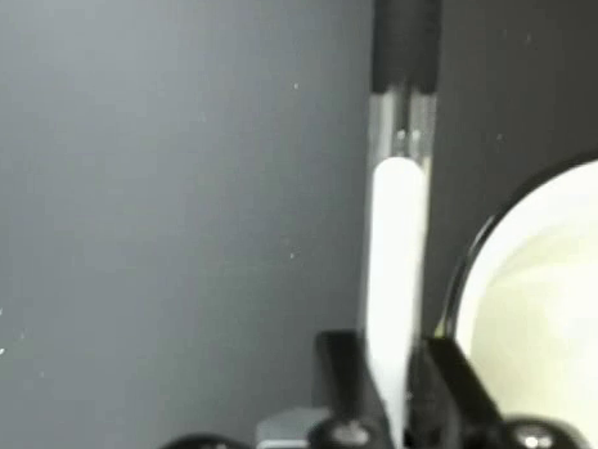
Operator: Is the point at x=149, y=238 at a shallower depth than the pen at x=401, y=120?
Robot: No
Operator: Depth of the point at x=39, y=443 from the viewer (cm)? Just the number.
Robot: 28.7
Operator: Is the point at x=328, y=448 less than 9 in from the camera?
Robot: Yes
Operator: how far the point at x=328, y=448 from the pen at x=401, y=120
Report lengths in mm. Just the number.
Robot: 60
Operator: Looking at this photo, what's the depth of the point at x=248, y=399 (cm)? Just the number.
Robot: 29.1
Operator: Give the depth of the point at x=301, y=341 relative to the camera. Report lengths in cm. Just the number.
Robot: 29.6
